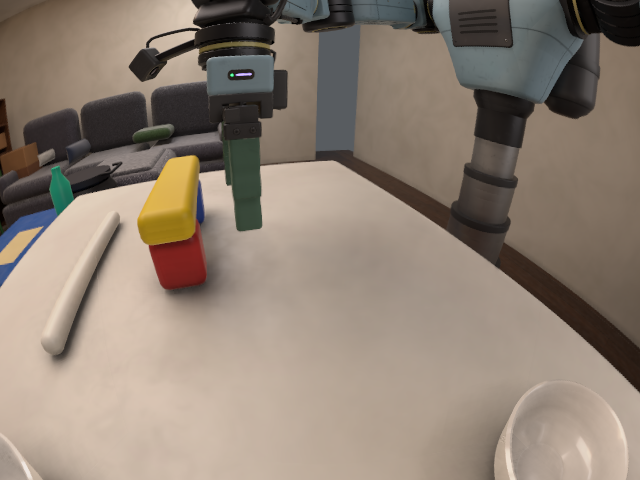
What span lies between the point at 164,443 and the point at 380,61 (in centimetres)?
379.8

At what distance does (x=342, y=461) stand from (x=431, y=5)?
73.6 centimetres

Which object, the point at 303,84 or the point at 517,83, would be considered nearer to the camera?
the point at 517,83

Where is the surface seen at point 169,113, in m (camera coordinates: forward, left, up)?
(2.484, 1.570, 1.319)

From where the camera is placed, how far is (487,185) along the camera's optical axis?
1.562 ft

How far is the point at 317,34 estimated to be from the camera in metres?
2.982

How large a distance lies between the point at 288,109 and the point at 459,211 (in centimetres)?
332.7

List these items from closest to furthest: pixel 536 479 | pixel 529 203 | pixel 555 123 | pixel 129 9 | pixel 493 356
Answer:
pixel 536 479
pixel 493 356
pixel 555 123
pixel 529 203
pixel 129 9

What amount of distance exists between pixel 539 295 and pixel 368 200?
1.630 metres

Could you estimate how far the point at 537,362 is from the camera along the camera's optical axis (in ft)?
0.584

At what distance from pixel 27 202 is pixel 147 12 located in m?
2.442

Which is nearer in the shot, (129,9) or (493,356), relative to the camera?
(493,356)

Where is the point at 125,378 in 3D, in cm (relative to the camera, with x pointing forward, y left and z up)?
(16.0, 14.5, -10.3)

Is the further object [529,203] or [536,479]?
[529,203]

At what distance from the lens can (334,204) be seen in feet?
1.477

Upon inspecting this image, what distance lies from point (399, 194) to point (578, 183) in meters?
1.717

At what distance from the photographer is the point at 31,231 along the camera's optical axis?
740 mm

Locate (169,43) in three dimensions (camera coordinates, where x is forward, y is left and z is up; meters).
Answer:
(2.420, 1.740, 2.272)

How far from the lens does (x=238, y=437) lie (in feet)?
0.454

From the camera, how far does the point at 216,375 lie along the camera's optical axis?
17.7cm

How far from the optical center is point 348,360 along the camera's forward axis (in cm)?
19.6

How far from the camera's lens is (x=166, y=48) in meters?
2.437

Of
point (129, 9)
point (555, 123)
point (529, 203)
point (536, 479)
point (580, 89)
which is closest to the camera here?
point (536, 479)
